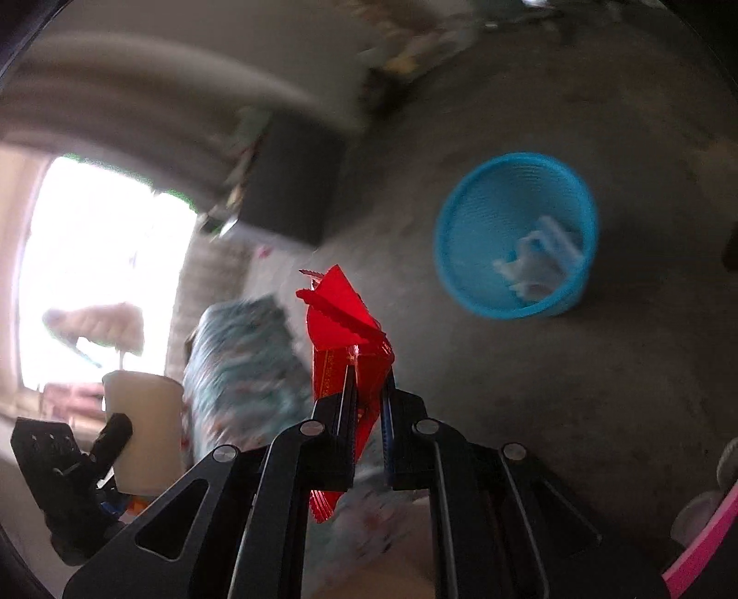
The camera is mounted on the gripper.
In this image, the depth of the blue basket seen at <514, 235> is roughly 49.8 cm.
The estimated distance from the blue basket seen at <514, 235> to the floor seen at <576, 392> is 32.7 cm.
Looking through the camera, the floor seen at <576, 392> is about 40.0 cm away.
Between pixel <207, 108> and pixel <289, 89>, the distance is 49.8 cm.
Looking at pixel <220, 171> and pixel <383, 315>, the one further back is pixel <220, 171>.
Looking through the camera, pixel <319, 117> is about 117.9 cm away.
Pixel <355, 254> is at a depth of 104.2 cm.
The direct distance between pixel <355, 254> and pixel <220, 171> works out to 92.9 cm.
